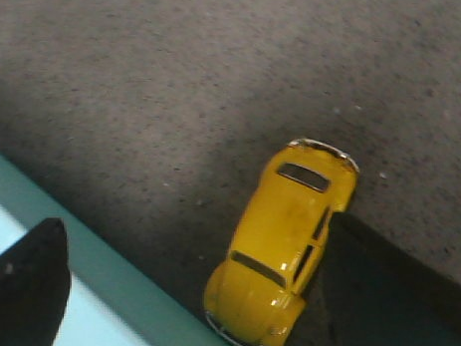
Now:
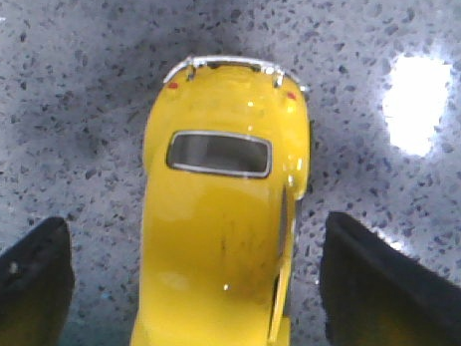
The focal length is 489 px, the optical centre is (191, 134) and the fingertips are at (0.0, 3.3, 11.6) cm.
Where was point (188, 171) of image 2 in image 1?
[285, 176]
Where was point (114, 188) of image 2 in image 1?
[233, 197]
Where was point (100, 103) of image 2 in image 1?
[247, 150]
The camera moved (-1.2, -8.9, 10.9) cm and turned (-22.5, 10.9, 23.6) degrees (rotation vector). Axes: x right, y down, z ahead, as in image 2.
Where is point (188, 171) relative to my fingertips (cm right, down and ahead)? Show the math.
Same point in image 1: (285, 176)
Lens distortion: small
With the camera's turn undone = (285, 176) rotated by (22.5, -10.9, -23.6) degrees = (163, -39)
Shift in y = -39 − 171 = -210 px
Pixels from centre = -39 − 134 = -173 px
Depth = (focal length × move down − pixels from centre × move ahead) ÷ shift = (489 × (-8.9) − (-173) × 10.9) ÷ (-210) = (-4352.1 − (-1885.7)) ÷ (-210) = -2466.4 ÷ (-210) = 11.7 cm
Right of the camera = (x − centre x) × depth ÷ focal length = (188 − 191) × 11.7 ÷ 489 = -0.1 cm
Down from the camera = (y − centre y) × depth ÷ focal length = (171 − 134) × 11.7 ÷ 489 = 0.9 cm
From the fingertips = (right, down, depth) − fingertips = (-0.1, 0.9, 11.7) − (0.0, 3.3, 11.6) = (-0.1, -2.4, 0.1) cm
Would the fingertips close on that exact spot? no
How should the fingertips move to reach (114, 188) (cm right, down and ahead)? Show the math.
Same point in image 1: (233, 197)
Lens distortion: small
With the camera's turn undone = (233, 197) rotated by (22.5, -10.9, -23.6) degrees = (123, 3)
Shift in y = 3 − 188 = -185 px
Pixels from centre = 3 − 134 = -131 px
Depth = (focal length × move down − pixels from centre × move ahead) ÷ shift = (489 × (-8.9) − (-131) × 10.9) ÷ (-185) = (-4352.1 − (-1427.9)) ÷ (-185) = -2924.2 ÷ (-185) = 15.8 cm
Right of the camera = (x − centre x) × depth ÷ focal length = (114 − 191) × 15.8 ÷ 489 = -2.5 cm
Down from the camera = (y − centre y) × depth ÷ focal length = (188 − 134) × 15.8 ÷ 489 = 1.7 cm
From the fingertips = (right, down, depth) − fingertips = (-2.5, 1.7, 15.8) − (0.0, 3.3, 11.6) = (-2.5, -1.6, 4.2) cm
Would the fingertips close on that exact spot? no
